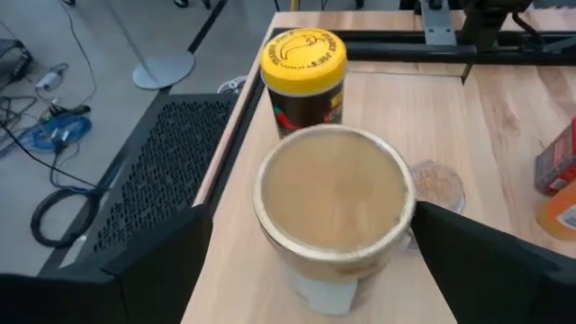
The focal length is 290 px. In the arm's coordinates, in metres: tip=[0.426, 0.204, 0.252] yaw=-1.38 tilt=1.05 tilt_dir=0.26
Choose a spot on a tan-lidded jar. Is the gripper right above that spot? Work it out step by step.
Tan-lidded jar: pixel (335, 192)
Spot straight below the gripper: (317, 215)
Gap right in the picture ≈ 0.008 m
Gap up in the picture ≈ 0.009 m
Picture right, in the arm's axes = (cos(yaw), sin(yaw)) = (cos(-1.38), sin(-1.38)) = (0.190, -0.982)
Picture up, in the arm's axes = (-sin(yaw), cos(yaw)) = (0.982, 0.190)
Move = gap right × picture right + gap up × picture up = 0.008 × (0.190, -0.982) + 0.009 × (0.982, 0.190) = (0.010, -0.006) m
Target = tip + move = (0.426, 0.204) + (0.010, -0.006) = (0.436, 0.198) m
Distance to move = √(0.010² + (-0.006)²) = 0.012 m
Lined up (within 0.02 m)? 0.012 < 0.02, so yes
